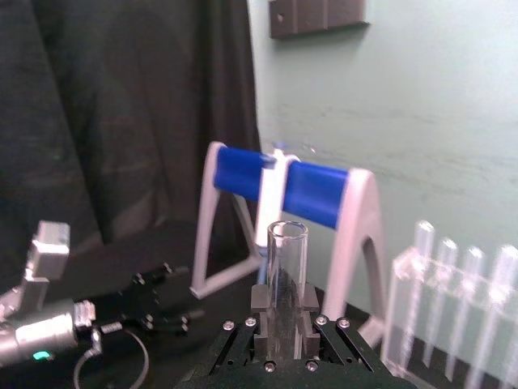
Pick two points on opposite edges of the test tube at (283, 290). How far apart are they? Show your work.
Actual size ≈ 1.6 cm
Endpoints: (268, 290), (304, 291)
Size in pixels = √((304 - 268)² + (291 - 290)²) = 36 px
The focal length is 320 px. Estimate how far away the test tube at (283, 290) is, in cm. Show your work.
Depth = focal length · actual size / size in pixels = 320 · 1.6 / 36 = 14.2 cm
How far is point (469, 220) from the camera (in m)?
0.645
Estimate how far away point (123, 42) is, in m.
0.707
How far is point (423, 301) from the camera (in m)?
0.782
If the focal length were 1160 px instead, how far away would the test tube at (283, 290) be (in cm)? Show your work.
Depth = focal length · actual size / size in pixels = 1160 · 1.6 / 36 = 51.6 cm
